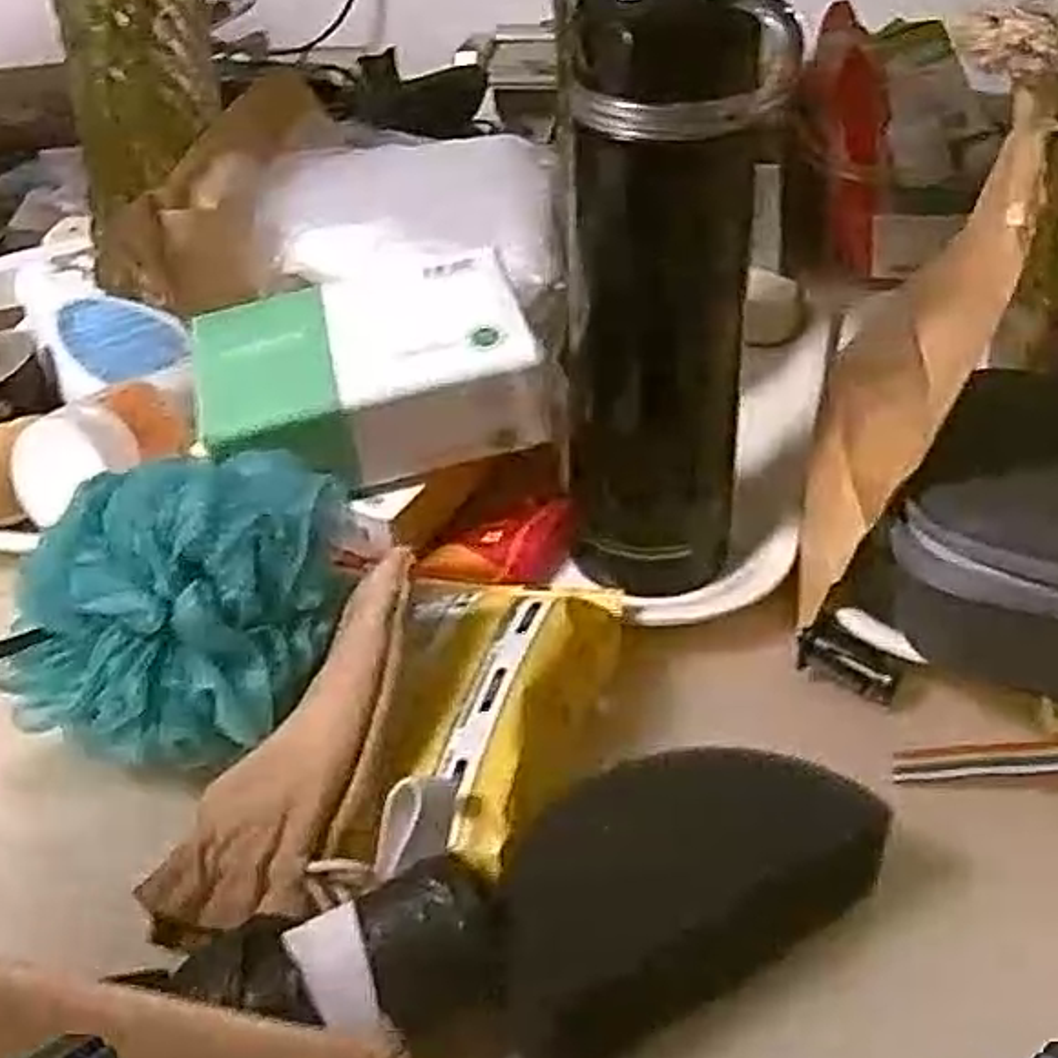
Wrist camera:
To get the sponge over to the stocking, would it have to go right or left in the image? left
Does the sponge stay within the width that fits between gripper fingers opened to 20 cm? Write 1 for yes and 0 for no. 1
